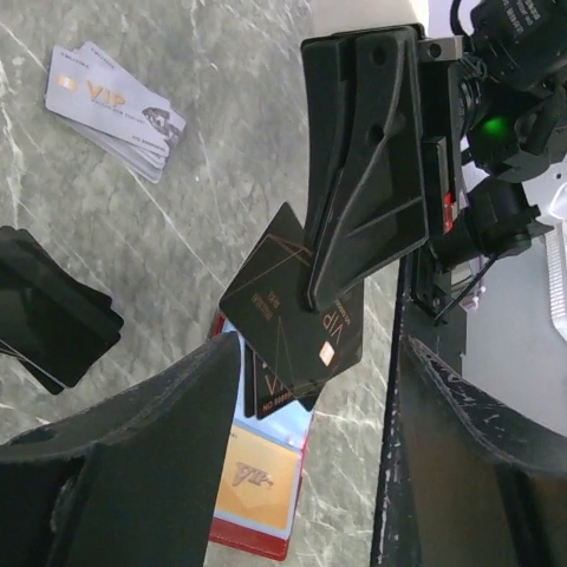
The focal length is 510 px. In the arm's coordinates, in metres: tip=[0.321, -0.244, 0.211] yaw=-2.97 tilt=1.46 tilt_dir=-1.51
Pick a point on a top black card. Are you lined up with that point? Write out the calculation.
Top black card: at (307, 343)
Going straight down, the gripper lands at: (67, 451)
Gap right in the picture ≈ 0.043 m
Gap up in the picture ≈ 0.032 m
Picture right, in the arm's axes = (cos(yaw), sin(yaw)) = (cos(-2.97), sin(-2.97)) = (-0.985, -0.171)
Picture up, in the arm's axes = (-sin(yaw), cos(yaw)) = (0.171, -0.985)
Move = gap right × picture right + gap up × picture up = 0.043 × (-0.985, -0.171) + 0.032 × (0.171, -0.985) = (-0.037, -0.039) m
New position = tip + move = (0.321, -0.244) + (-0.037, -0.039) = (0.284, -0.283) m
Distance to move = √((-0.037)² + (-0.039)²) = 0.054 m
Lined up (within 0.02 m)? 0.054 ≥ 0.02, so no
